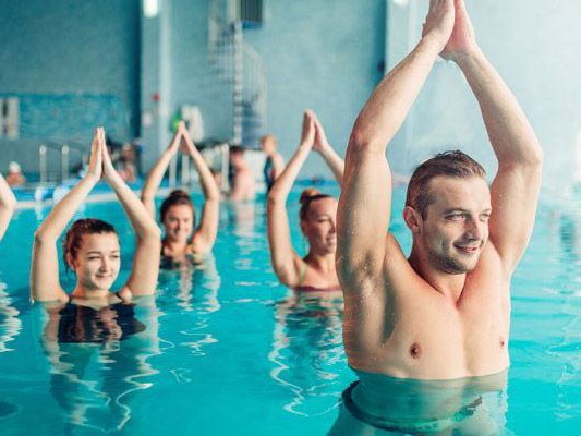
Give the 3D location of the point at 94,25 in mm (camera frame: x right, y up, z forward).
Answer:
(-4342, 4258, 17677)

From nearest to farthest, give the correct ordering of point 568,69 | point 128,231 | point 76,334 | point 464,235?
point 464,235 → point 76,334 → point 128,231 → point 568,69

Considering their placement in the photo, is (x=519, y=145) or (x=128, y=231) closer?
(x=519, y=145)

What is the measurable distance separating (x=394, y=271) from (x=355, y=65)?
49.1ft

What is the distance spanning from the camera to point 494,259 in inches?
87.6

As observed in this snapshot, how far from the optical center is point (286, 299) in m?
4.41

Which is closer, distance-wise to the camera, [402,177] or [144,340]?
[144,340]

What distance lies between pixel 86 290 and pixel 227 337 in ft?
2.36

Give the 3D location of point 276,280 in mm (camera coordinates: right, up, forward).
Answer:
(-93, -410, 5226)

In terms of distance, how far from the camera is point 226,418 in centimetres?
249

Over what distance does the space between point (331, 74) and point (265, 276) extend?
11936 mm

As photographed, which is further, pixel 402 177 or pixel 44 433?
pixel 402 177

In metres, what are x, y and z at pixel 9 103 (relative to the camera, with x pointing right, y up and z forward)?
(-6.43, 2.63, 18.26)

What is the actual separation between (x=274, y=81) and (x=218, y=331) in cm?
1396

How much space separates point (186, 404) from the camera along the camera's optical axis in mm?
2607

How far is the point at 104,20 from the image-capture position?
57.7ft

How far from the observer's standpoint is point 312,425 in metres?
2.38

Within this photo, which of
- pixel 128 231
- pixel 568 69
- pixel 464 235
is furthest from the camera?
pixel 568 69

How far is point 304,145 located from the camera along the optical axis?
3.14 m

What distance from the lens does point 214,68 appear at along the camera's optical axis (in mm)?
16912

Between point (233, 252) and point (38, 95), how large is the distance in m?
13.1

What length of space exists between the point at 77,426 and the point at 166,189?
11410mm

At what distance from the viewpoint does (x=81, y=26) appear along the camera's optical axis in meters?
17.8
